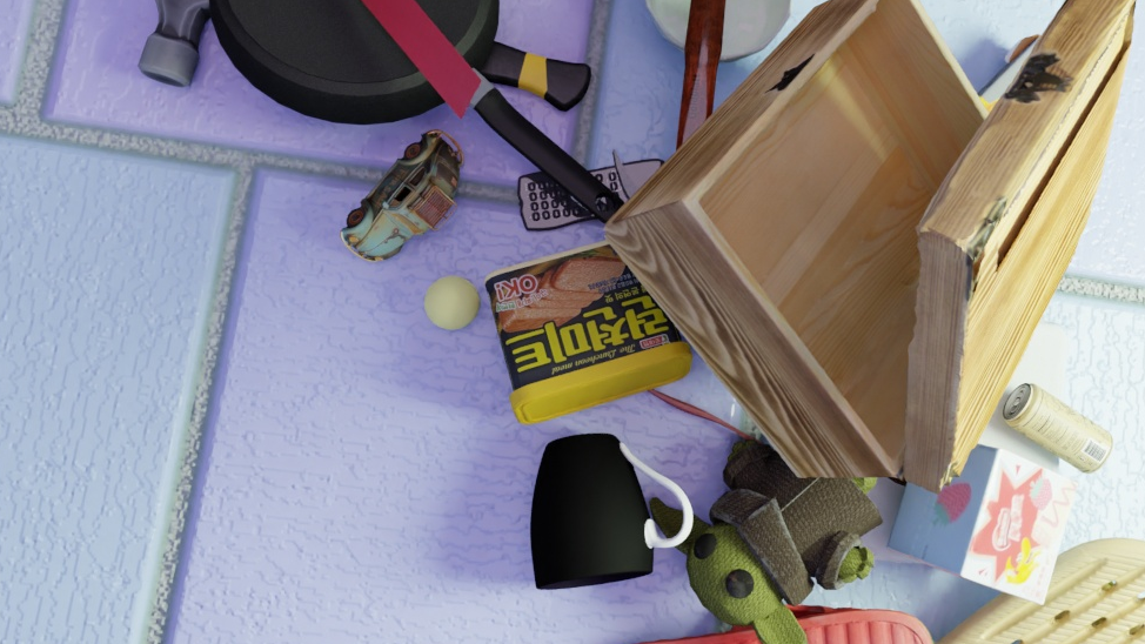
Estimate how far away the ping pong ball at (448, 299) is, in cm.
79.9
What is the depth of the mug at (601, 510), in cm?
77.2
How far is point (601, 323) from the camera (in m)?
0.753
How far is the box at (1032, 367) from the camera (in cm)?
85.1
